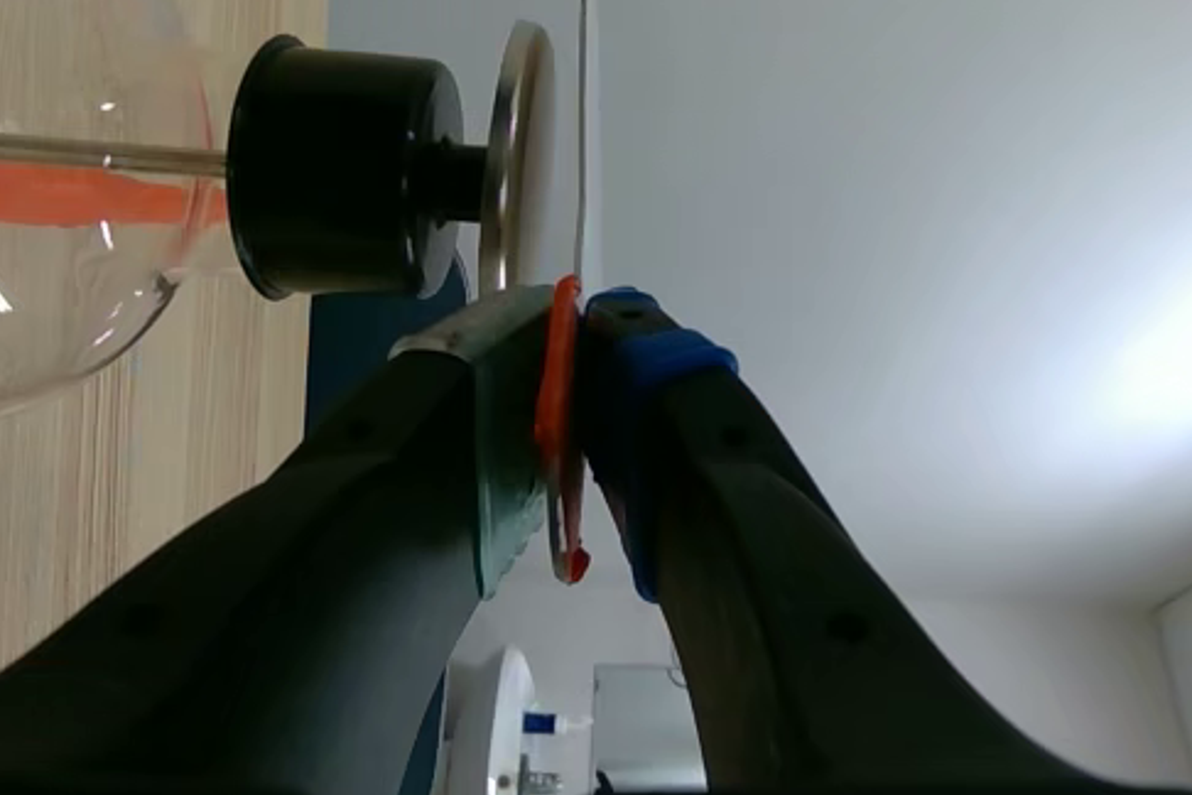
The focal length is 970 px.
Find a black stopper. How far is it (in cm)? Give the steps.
Location: (354, 177)
Edges: (226, 168), (484, 168)
Size in the image = 484 − 226 = 258 px
Physical size ≈ 3.5 cm
Depth = focal length × physical size / size in the image = 970 × 3.5 / 258 = 13.2 cm
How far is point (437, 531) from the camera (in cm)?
9.3
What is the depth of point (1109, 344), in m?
1.725
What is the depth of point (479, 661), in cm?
269.8
